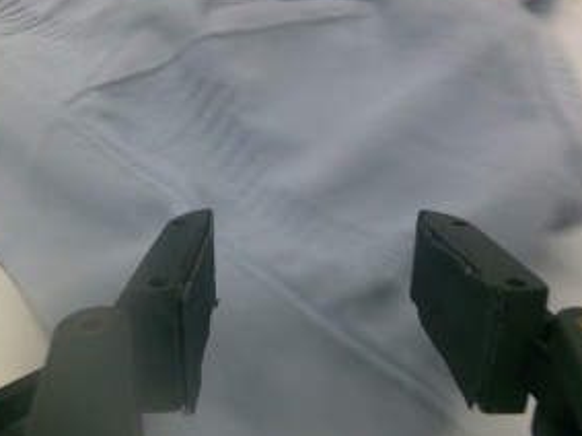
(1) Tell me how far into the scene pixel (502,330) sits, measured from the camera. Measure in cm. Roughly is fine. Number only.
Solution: 7
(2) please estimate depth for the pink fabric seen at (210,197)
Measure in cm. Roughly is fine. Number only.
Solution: Pink fabric not visible
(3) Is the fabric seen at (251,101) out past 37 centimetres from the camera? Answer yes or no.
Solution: No
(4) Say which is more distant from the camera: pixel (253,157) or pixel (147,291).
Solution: pixel (253,157)
